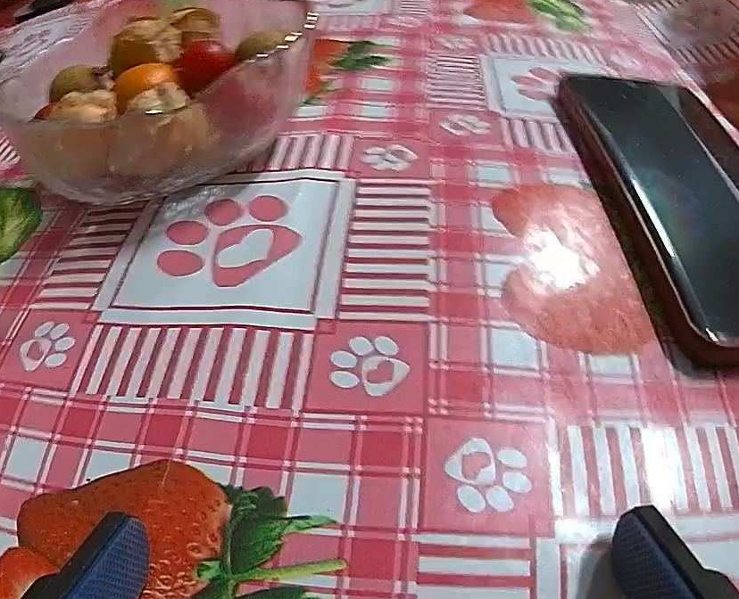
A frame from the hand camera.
<question>how far away is the phone @ (x=703, y=215) from the camera in this shot
1. 31 centimetres 2. 16 centimetres</question>
<answer>2</answer>
<question>How far is the spot at (x=100, y=151) from where the picture was taken?
1. 16 centimetres 2. 9 centimetres</question>
<answer>1</answer>
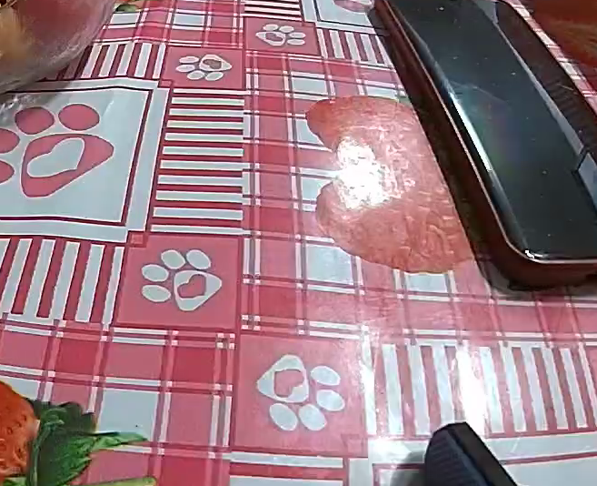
<question>how far away is the phone @ (x=529, y=135) from the camera in this shot
1. 18 centimetres 2. 30 centimetres</question>
<answer>1</answer>
<question>How far is the counter @ (x=202, y=308) from where the picture was taken?
1. 9 centimetres 2. 13 centimetres 3. 28 centimetres 4. 19 centimetres</question>
<answer>2</answer>
